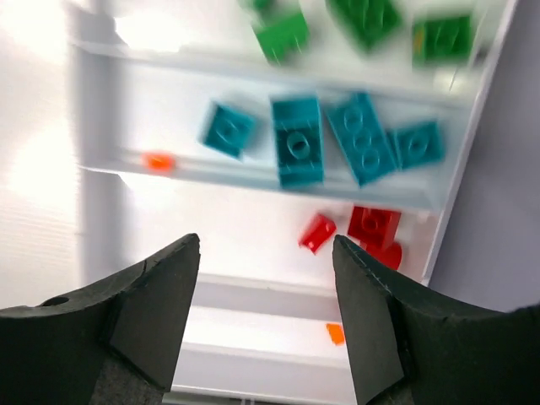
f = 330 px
Two claims: the orange curved plastic lego located at x=158, y=162 is to the left of the small green lego located at x=441, y=40, or the orange curved plastic lego located at x=158, y=162 is to the right of the small green lego located at x=441, y=40, from the camera's view. Which direction appears in the false claim: right or left?
Answer: right
Should the gripper head left in the camera's view if it wants to get sideways closer to the orange curved plastic lego located at x=158, y=162?
Answer: yes
